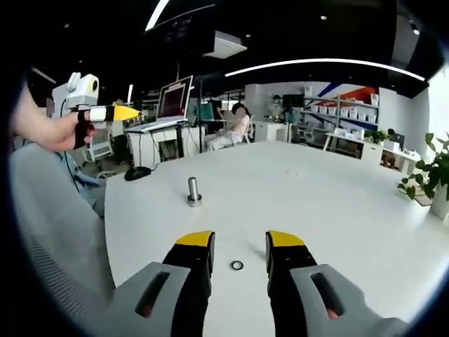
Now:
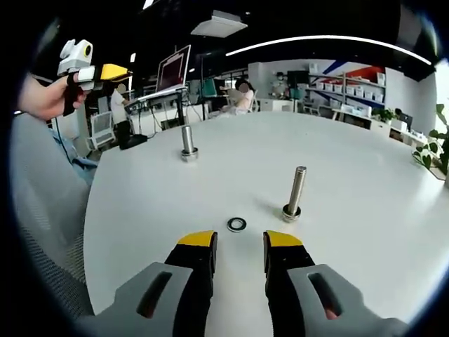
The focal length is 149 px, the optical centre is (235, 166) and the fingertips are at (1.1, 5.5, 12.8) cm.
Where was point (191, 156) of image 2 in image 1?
[196, 203]
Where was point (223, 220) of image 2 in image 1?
[226, 261]
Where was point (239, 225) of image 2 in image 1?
[239, 266]
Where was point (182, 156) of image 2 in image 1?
[188, 201]
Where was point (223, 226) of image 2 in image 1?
[227, 266]
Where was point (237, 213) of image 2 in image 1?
[237, 256]
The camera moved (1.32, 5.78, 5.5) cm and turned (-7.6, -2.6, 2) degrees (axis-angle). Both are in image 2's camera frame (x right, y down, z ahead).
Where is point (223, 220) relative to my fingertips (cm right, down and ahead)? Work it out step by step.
Same point in image 1: (226, 261)
Lens distortion: too large to triangulate
Depth ≈ 14.2 cm
Right of the camera ≈ -1.2 cm
Down from the camera ≈ 5.4 cm
Offset = (right, down, depth) - fingertips = (-1.2, 5.4, 14.2) - (1.1, 5.5, 12.8) = (-2.3, -0.1, 1.4) cm
Between the fingers? maybe
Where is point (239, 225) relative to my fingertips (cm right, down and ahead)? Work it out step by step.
Same point in image 1: (239, 266)
Lens distortion: too large to triangulate
Depth ≈ 13.6 cm
Right of the camera ≈ 0.4 cm
Down from the camera ≈ 5.7 cm
Offset = (right, down, depth) - fingertips = (0.4, 5.7, 13.6) - (1.1, 5.5, 12.8) = (-0.7, 0.2, 0.8) cm
Between the fingers? maybe
